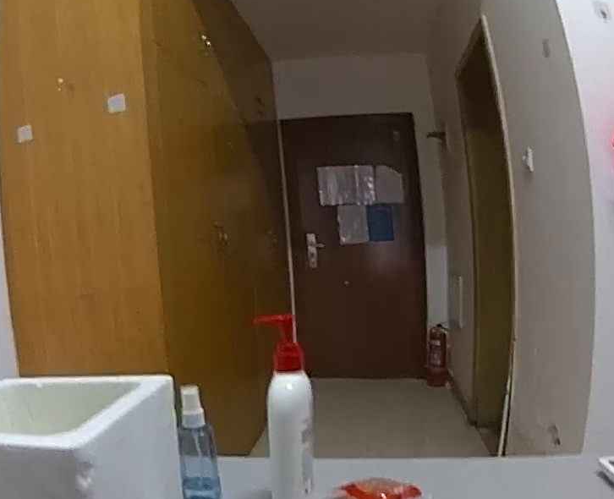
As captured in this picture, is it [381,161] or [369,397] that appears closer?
[369,397]

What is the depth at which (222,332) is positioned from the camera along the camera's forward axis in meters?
2.156

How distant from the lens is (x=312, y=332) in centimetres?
400.9

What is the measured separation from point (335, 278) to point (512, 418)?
6.945 feet

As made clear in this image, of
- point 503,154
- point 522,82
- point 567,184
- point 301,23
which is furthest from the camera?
point 301,23

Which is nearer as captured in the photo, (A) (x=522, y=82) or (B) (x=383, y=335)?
(A) (x=522, y=82)

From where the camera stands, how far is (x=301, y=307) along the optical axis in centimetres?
402.5

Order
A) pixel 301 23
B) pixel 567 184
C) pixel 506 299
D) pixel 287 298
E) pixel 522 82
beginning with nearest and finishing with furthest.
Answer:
pixel 567 184, pixel 522 82, pixel 506 299, pixel 301 23, pixel 287 298

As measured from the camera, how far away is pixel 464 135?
287.5 centimetres

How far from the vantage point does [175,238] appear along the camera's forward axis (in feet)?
5.541

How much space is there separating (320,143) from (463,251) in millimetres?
1452

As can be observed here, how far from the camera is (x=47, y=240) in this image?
5.145 ft

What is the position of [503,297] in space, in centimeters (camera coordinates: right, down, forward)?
(110.1, 20.7, 275.1)

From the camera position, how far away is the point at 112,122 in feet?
5.052

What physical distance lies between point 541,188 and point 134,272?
1401 millimetres

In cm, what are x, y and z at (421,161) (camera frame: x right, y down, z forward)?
(89.0, -70.0, 392.3)

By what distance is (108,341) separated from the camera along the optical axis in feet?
5.073

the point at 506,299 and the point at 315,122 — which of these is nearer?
the point at 506,299

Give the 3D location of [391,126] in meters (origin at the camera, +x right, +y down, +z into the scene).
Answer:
(0.679, -0.975, 3.953)

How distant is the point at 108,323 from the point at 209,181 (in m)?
0.811

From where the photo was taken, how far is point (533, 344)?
1.836 meters

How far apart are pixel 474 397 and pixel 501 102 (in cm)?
164.7

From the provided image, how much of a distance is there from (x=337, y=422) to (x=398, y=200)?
1794 mm
